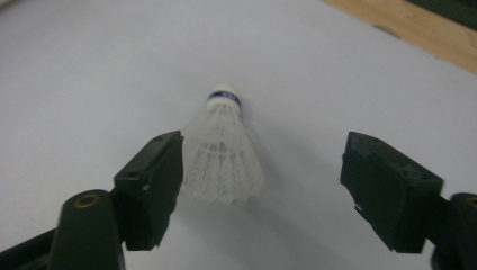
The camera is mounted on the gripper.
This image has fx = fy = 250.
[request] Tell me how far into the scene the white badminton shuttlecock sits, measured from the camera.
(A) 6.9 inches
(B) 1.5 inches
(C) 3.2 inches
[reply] A
